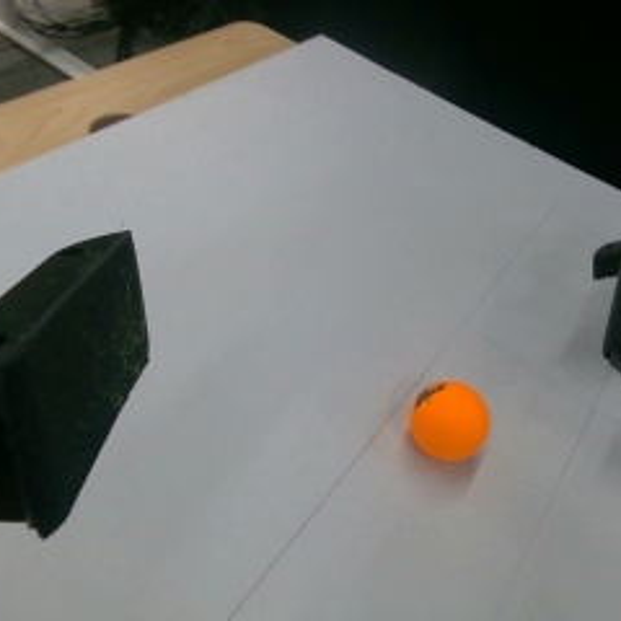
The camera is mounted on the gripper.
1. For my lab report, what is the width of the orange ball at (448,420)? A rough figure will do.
4 centimetres
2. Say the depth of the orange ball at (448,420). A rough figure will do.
27 centimetres
